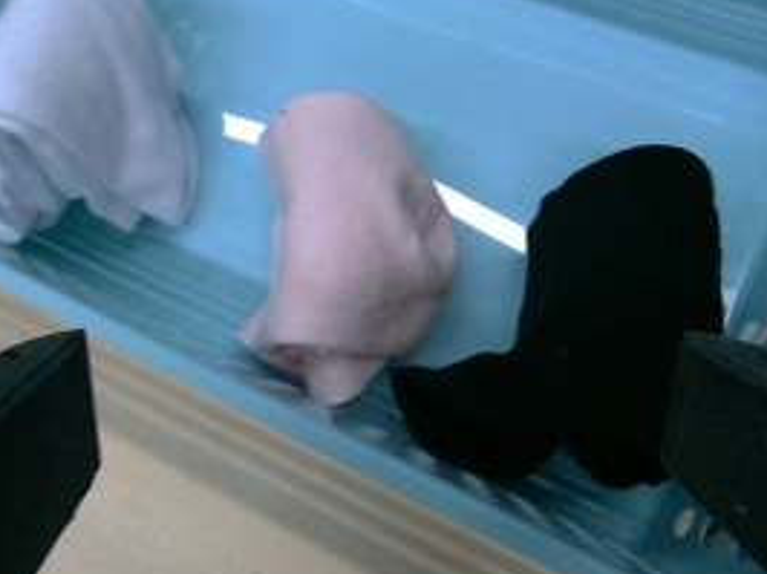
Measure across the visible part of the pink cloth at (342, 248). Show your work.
Actual span ≈ 5.9 cm
Edge pixels: (274, 242), (455, 258)
Span in pixels = √((455 − 274)² + (258 − 242)²) = 182 px
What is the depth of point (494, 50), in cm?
23.4
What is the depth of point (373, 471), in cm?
13.6
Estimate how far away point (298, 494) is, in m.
0.22
